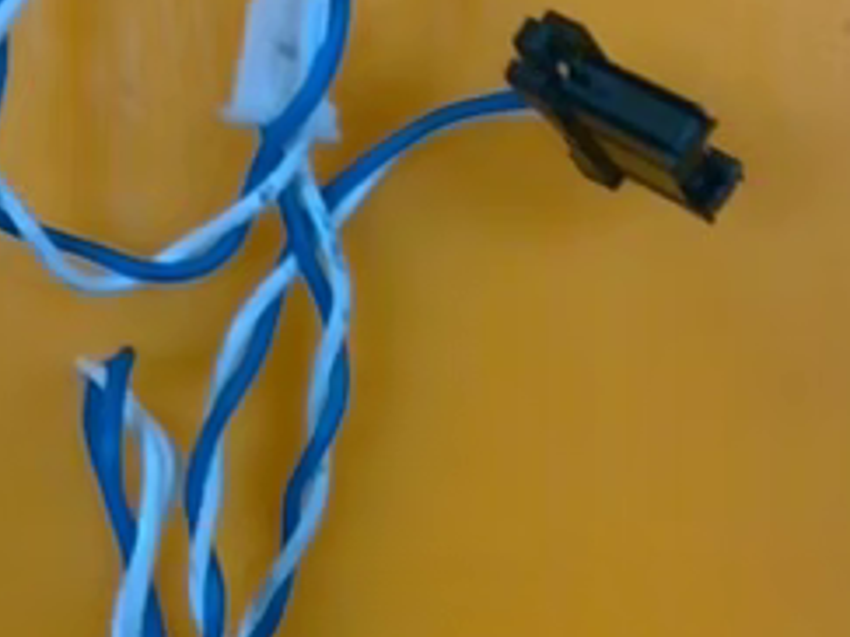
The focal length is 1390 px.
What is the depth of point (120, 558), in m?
0.09
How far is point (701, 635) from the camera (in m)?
0.09
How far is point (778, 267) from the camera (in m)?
0.09
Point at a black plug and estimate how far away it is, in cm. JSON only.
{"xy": [627, 117], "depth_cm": 7.4}
